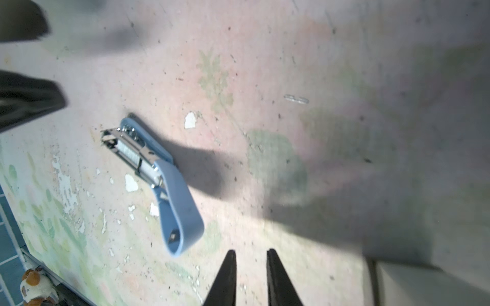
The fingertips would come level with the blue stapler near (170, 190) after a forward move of 1 inch.
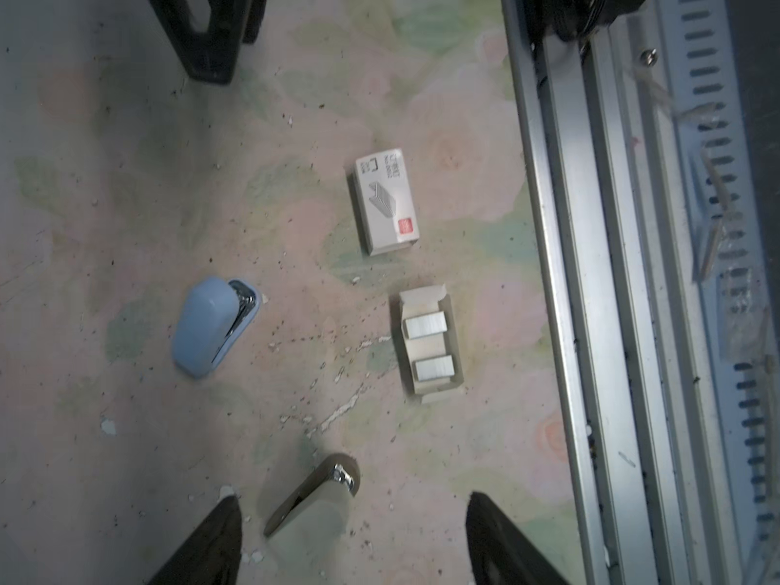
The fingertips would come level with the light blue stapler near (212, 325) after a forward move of 4 inches.
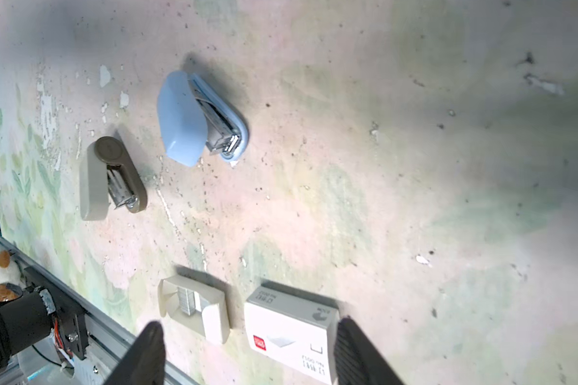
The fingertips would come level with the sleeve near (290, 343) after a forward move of 2 inches.
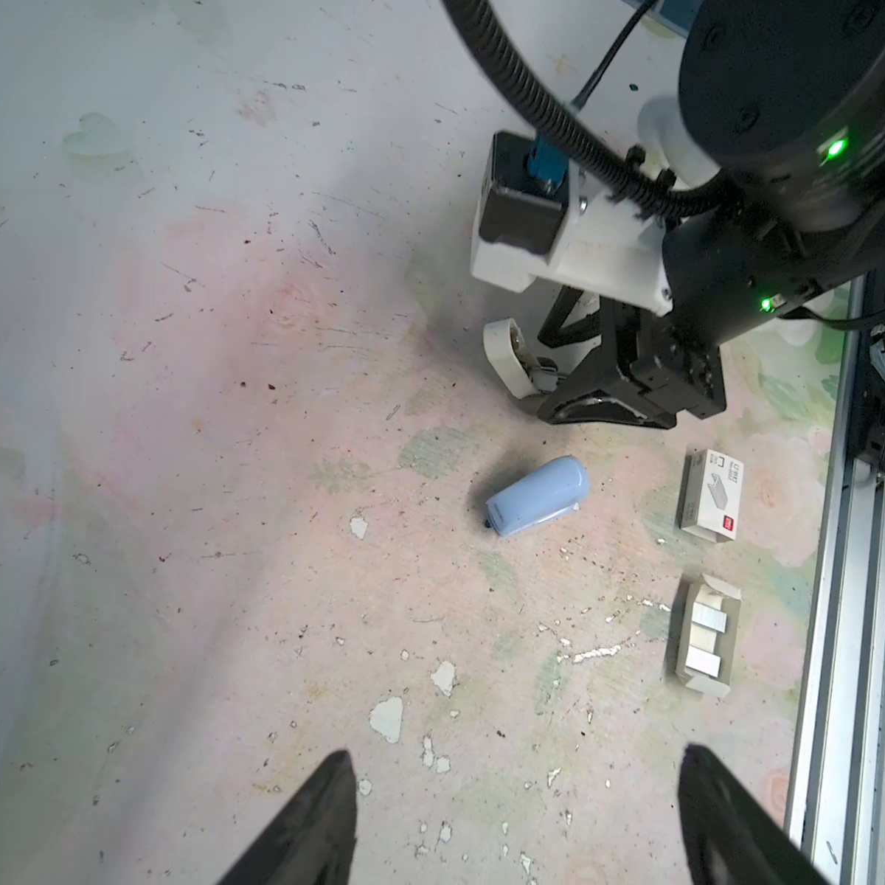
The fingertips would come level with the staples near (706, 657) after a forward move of 7 inches.
